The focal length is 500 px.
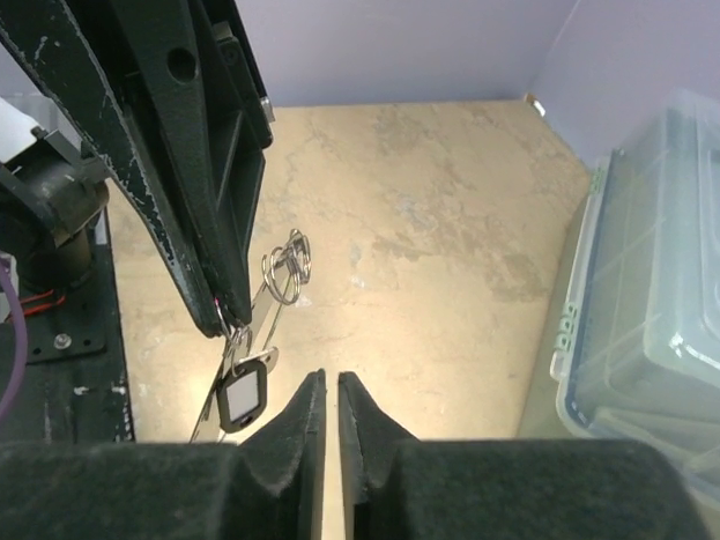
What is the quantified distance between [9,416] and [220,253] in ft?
1.157

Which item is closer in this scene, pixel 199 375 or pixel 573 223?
pixel 199 375

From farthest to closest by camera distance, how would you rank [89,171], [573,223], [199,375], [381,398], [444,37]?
[444,37]
[573,223]
[381,398]
[199,375]
[89,171]

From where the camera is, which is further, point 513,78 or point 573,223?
point 513,78

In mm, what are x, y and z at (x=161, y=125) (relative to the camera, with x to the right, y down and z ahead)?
(-58, -42, 143)

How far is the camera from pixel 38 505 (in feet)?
0.099

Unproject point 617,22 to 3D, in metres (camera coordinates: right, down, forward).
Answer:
(0.387, -0.372, 0.770)

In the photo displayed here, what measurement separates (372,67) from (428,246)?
0.324 metres

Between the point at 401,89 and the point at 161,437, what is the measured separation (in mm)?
645

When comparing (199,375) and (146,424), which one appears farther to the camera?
(199,375)

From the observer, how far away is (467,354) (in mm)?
537

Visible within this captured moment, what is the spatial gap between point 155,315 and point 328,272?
0.188 m

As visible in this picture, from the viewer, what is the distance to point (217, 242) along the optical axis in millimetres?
154

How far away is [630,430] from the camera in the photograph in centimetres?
36.6

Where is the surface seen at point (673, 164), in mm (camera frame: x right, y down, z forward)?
(287, -96, 470)

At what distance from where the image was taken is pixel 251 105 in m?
0.190

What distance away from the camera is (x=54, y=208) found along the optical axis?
0.370 meters

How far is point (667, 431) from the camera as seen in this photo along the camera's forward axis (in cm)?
35.6

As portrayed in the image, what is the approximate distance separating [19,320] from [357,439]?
1.221 feet

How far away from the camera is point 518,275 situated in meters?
0.627

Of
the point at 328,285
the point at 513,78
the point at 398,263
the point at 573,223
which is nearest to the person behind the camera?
the point at 328,285

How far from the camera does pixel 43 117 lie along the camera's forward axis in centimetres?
60.1

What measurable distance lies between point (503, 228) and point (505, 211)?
1.39 inches
